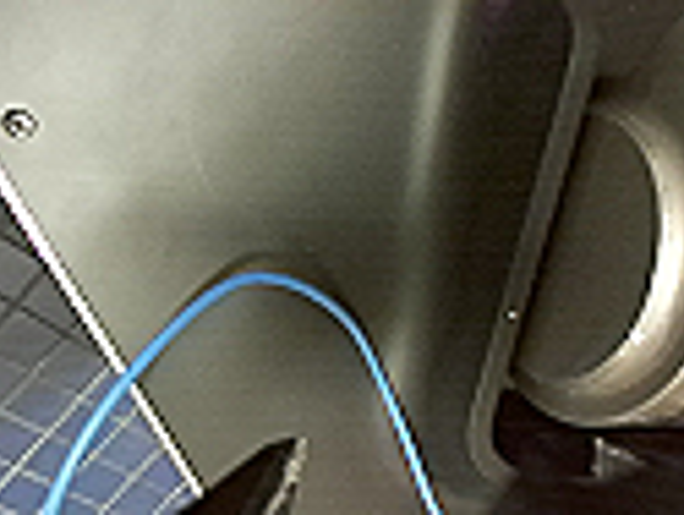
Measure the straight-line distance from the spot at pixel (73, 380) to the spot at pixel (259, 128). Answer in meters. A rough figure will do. Approximately 0.44 m
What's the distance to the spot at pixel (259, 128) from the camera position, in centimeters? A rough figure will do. Approximately 18 cm
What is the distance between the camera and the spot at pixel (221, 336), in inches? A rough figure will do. Approximately 8 in
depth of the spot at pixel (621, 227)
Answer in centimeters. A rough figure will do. Approximately 15 cm
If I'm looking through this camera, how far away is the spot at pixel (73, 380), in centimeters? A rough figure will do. Approximately 51 cm
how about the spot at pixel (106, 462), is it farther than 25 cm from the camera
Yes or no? Yes
